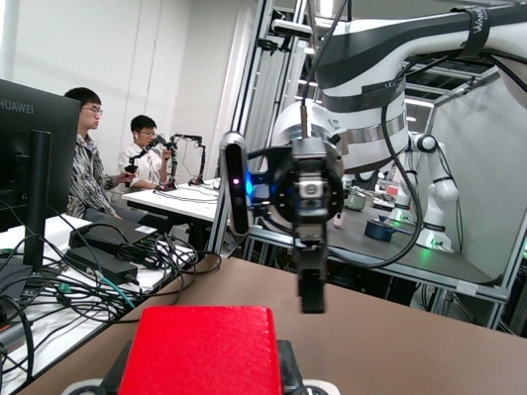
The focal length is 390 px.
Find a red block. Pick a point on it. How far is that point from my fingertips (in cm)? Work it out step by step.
Where the fingertips would meet: pixel (207, 360), depth ≈ 16.4 cm
Red block: pixel (201, 386), depth ≈ 11.6 cm
Ahead = object depth − fingertip depth = 11.6 − 16.4 = -4.8 cm
Right of the fingertips ≈ 0.1 cm
Down from the fingertips ≈ -1.0 cm
Distance = √(ahead² + right² + down²) = √((-4.8)² + 0.1² + (-1.0)²) = 4.9 cm
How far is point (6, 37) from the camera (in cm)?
243.4
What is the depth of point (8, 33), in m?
2.44
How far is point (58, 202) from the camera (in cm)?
102.7
